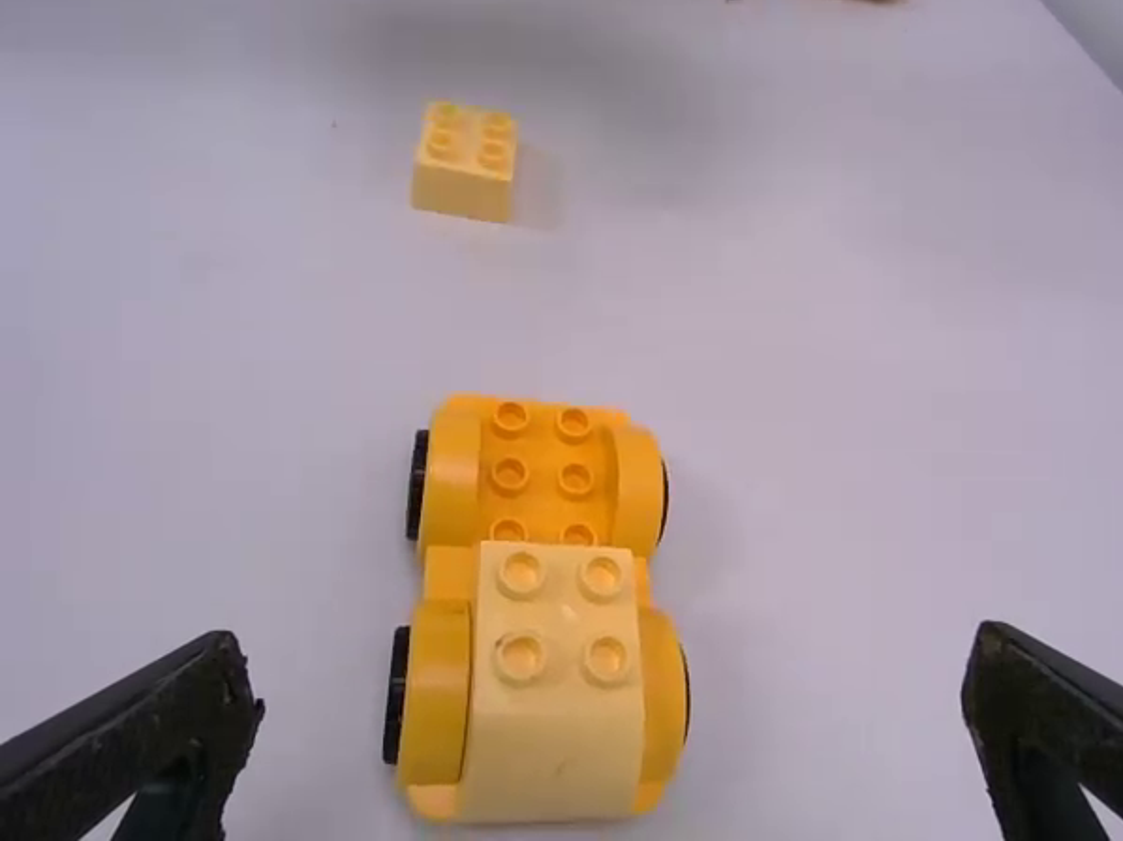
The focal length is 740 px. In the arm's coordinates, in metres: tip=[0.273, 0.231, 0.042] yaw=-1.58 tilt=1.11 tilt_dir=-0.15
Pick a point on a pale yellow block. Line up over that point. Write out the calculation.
Pale yellow block: at (553, 755)
Spot straight below the gripper: (542, 745)
Gap right in the picture ≈ 0.002 m
Gap up in the picture ≈ -0.001 m
Picture right, in the arm's axes = (cos(yaw), sin(yaw)) = (cos(-1.58), sin(-1.58)) = (-0.009, -1.000)
Picture up, in the arm's axes = (-sin(yaw), cos(yaw)) = (1.000, -0.009)
Move = gap right × picture right + gap up × picture up = 0.002 × (-0.009, -1.000) + (-0.001) × (1.000, -0.009) = (-0.001, -0.002) m
Target = tip + move = (0.273, 0.231) + (-0.001, -0.002) = (0.272, 0.229) m
Distance to move = √((-0.001)² + (-0.002)²) = 0.002 m
Already lined up (within 0.02 m)? 0.002 < 0.02, so yes
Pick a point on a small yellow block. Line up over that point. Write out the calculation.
Small yellow block: at (464, 156)
Spot straight below the gripper: (542, 745)
Gap right in the picture ≈ -0.032 m
Gap up in the picture ≈ 0.181 m
Picture right, in the arm's axes = (cos(yaw), sin(yaw)) = (cos(-1.58), sin(-1.58)) = (-0.009, -1.000)
Picture up, in the arm's axes = (-sin(yaw), cos(yaw)) = (1.000, -0.009)
Move = gap right × picture right + gap up × picture up = -0.032 × (-0.009, -1.000) + 0.181 × (1.000, -0.009) = (0.181, 0.030) m
Target = tip + move = (0.273, 0.231) + (0.181, 0.030) = (0.454, 0.261) m
Distance to move = √(0.181² + 0.030²) = 0.183 m
Already lined up (within 0.02 m)? 0.183 ≥ 0.02, so no
